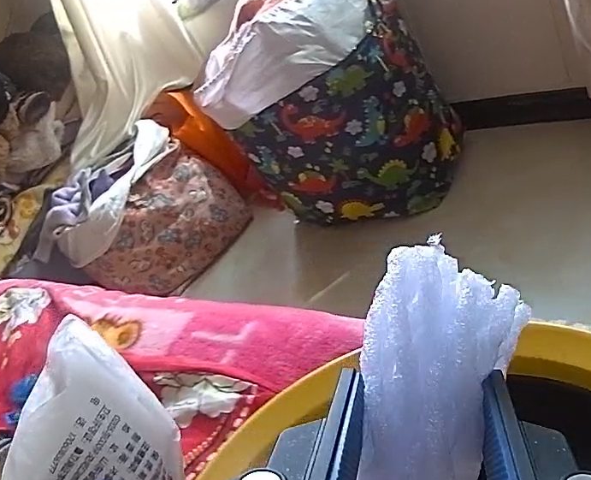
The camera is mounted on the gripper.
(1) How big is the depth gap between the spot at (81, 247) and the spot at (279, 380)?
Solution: 1.08 m
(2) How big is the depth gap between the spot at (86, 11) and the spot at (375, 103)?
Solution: 0.47 m
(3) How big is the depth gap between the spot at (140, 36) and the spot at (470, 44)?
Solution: 0.43 m
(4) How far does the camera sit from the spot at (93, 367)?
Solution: 0.17 m
